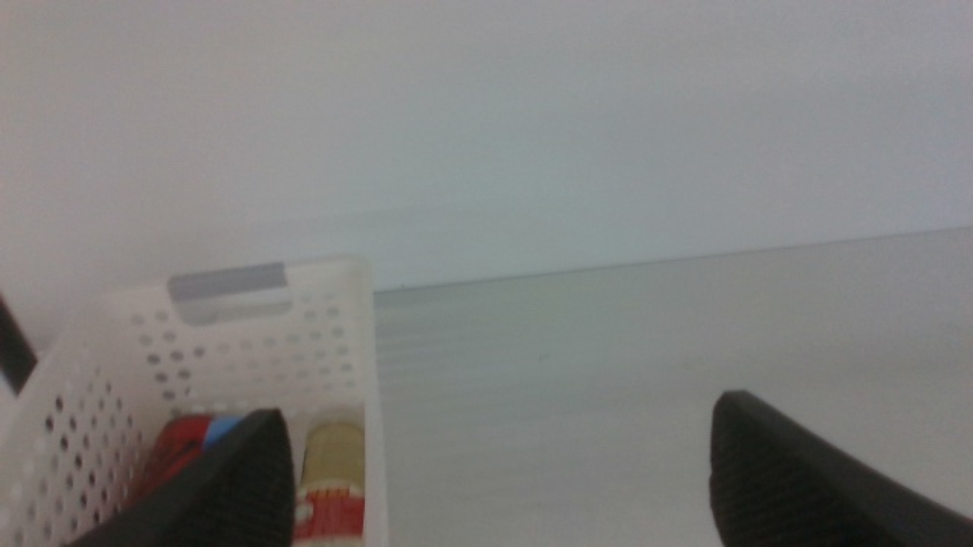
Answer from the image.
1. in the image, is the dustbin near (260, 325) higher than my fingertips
yes
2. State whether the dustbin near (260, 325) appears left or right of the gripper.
left
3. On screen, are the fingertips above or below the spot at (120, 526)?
above
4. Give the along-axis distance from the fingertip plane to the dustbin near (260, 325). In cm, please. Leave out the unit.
31.1
